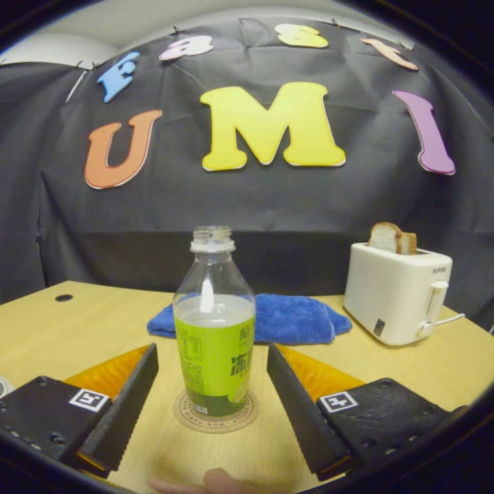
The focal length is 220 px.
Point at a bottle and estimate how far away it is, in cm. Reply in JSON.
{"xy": [215, 302], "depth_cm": 13.4}
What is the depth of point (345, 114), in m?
0.377
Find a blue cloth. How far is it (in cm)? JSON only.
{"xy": [298, 321], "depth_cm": 33.4}
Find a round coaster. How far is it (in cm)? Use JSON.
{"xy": [194, 417], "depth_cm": 16.0}
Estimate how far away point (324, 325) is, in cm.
31.2
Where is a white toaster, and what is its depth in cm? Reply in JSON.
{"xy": [398, 283], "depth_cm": 23.4}
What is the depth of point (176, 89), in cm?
55.1
